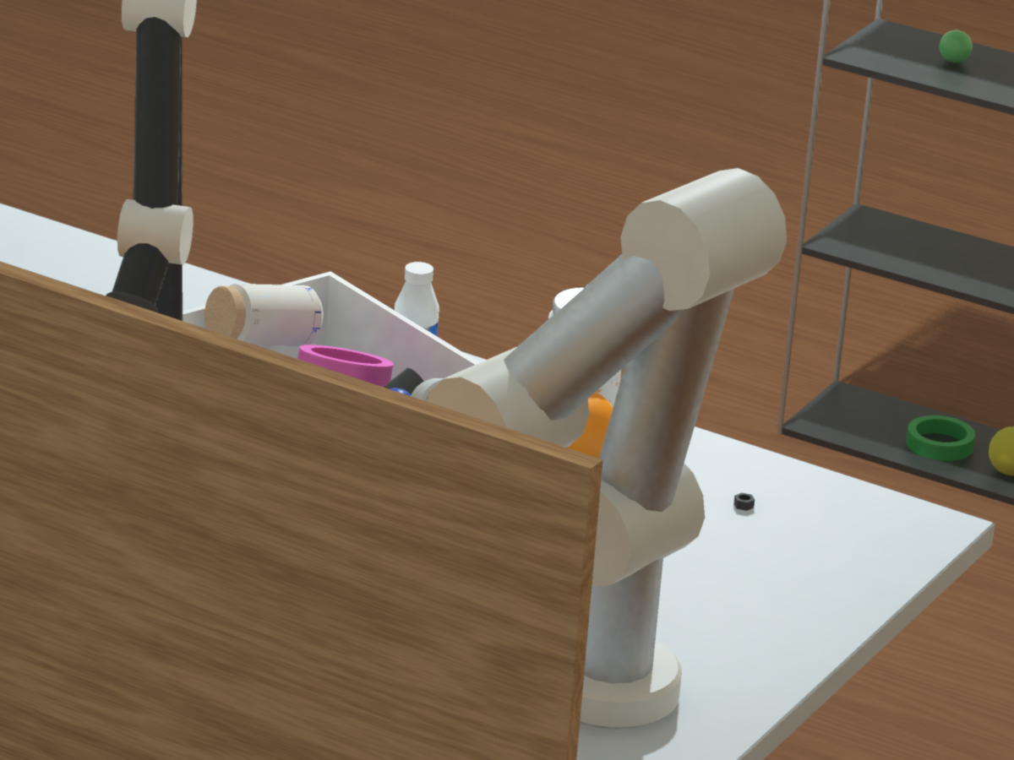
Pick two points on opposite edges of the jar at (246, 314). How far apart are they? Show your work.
Actual size ≈ 12.5 cm
Opposite edges: (204, 313), (322, 316)
Size in the image = √((322 - 204)² + (316 - 313)²) = 118 px
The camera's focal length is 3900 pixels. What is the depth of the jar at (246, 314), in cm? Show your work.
Distance = focal length · actual size / size in the image = 3900 · 12.5 / 118 = 413.1 cm
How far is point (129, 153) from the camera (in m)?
6.564
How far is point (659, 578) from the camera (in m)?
3.643
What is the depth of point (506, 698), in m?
3.256
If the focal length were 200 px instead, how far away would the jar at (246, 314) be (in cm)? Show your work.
Distance = focal length · actual size / size in the image = 200 · 12.5 / 118 = 21.2 cm
